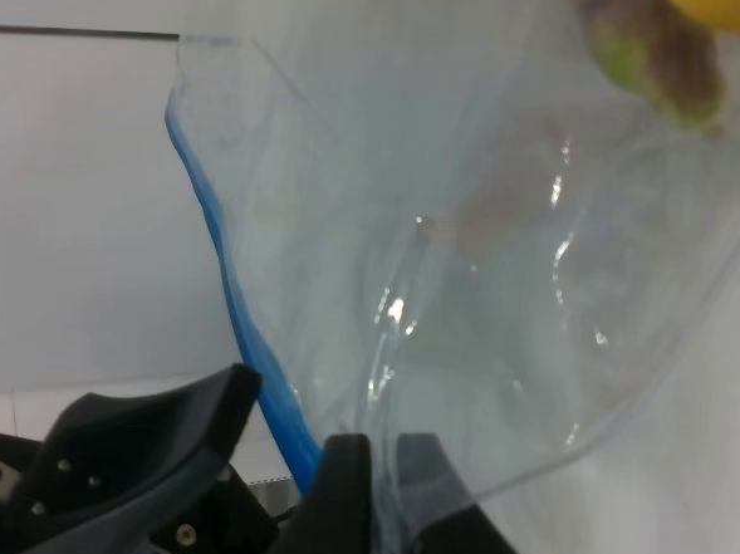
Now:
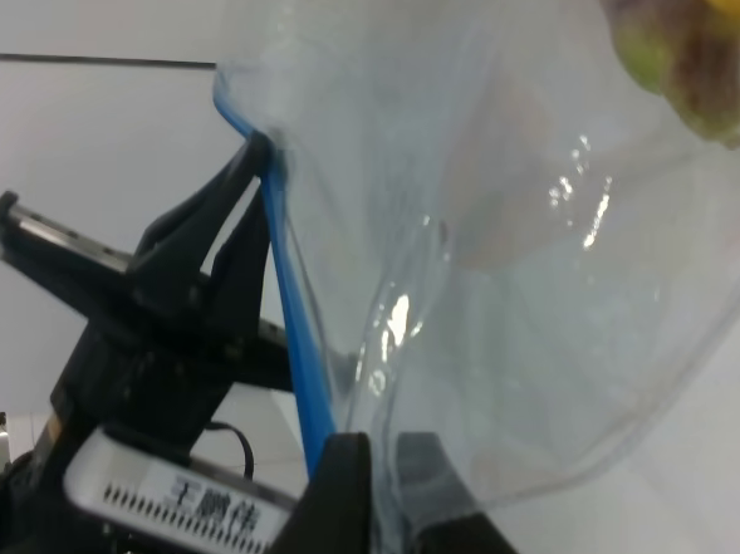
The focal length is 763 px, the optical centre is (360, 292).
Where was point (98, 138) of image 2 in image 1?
[75, 111]
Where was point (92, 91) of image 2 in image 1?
[69, 62]
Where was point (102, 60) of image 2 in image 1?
[79, 31]
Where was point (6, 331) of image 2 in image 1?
out of view
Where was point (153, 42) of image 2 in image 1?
[131, 12]
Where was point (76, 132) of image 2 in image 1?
[52, 105]
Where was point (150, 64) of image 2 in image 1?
[128, 36]
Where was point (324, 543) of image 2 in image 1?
on the gripper
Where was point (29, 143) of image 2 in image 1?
[5, 116]
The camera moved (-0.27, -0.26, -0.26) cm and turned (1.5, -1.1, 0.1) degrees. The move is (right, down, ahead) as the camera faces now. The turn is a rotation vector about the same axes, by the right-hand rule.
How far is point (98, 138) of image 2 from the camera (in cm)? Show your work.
In image 1: (75, 111)
Lens distortion: small
Without the rotation = (75, 111) rotated by (-1.5, 1.1, -0.1) degrees = (93, 134)
Parallax in x = 93 - 98 = -5 px, too small to triangulate
Estimated depth ≈ 68.7 cm
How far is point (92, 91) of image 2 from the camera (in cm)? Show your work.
In image 1: (69, 62)
Lens distortion: small
Without the rotation = (69, 62) rotated by (-1.5, 1.1, -0.1) degrees = (87, 86)
Parallax in x = 87 - 92 = -5 px, too small to triangulate
Estimated depth ≈ 66.2 cm
